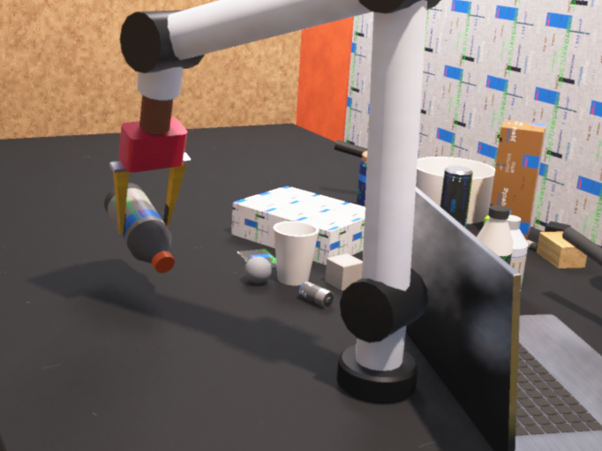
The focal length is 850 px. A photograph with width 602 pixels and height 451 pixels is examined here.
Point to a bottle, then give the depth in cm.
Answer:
(143, 229), 122.2 cm

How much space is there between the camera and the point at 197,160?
80.88 inches

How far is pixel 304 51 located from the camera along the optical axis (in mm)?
2843

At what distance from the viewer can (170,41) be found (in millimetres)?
1049

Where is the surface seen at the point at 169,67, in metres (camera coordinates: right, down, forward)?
(-0.167, -0.200, 1.075)

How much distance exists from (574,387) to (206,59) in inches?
61.38

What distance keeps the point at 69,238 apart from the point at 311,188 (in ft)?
1.949

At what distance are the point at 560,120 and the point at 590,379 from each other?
93.2 cm

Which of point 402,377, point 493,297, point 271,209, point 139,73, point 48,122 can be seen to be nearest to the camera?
point 493,297

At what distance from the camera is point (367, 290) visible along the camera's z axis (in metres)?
0.984

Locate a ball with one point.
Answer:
(258,270)

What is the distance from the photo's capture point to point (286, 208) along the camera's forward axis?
152.0 centimetres

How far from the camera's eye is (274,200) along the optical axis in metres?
1.562

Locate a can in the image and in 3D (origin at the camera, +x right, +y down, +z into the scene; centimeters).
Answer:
(456,192), at (28.8, -6.0, 157.2)

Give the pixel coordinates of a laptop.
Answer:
[483,357]

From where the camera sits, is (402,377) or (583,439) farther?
(402,377)

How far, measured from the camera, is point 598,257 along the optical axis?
125.3cm

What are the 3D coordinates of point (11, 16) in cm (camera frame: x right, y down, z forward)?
(-70.4, -50.8, 205.6)

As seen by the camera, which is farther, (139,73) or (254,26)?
(139,73)

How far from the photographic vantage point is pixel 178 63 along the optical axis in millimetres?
1083

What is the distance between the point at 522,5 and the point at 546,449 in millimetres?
1292
